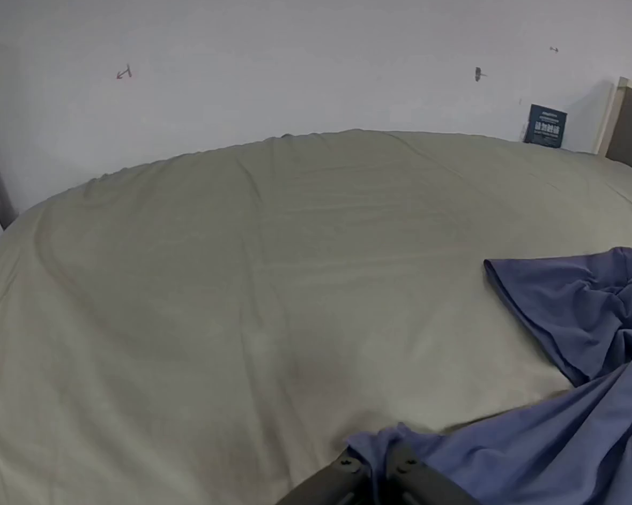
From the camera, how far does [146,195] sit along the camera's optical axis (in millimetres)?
507

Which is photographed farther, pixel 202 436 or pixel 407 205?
pixel 407 205

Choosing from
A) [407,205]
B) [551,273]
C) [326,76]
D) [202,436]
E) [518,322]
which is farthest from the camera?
[326,76]

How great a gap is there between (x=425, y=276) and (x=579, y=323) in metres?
0.141

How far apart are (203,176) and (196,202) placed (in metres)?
0.122

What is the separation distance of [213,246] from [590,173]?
2.767 feet

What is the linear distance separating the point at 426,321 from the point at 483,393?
0.228 ft

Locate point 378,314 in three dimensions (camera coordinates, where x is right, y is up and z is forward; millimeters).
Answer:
(47, -46, 221)

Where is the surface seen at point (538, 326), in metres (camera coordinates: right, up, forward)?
(0.166, -0.051, 0.180)

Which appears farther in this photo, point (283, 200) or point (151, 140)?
point (151, 140)

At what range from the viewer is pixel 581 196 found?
0.413m

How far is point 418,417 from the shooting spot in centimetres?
15.0

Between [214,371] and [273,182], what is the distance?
0.331m

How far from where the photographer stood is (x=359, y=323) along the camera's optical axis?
0.215m

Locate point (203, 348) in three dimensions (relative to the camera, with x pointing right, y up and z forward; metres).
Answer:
(-0.085, -0.067, 0.210)

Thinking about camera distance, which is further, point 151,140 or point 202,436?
point 151,140

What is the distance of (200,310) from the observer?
243 millimetres

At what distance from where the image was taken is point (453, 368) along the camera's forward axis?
17.3 cm

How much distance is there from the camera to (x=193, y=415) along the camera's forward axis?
0.167m

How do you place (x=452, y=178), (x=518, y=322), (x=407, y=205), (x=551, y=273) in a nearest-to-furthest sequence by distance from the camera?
1. (x=518, y=322)
2. (x=551, y=273)
3. (x=407, y=205)
4. (x=452, y=178)

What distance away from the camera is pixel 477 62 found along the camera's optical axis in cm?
71.4

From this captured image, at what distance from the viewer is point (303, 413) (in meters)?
0.163

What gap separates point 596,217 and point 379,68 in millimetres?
651
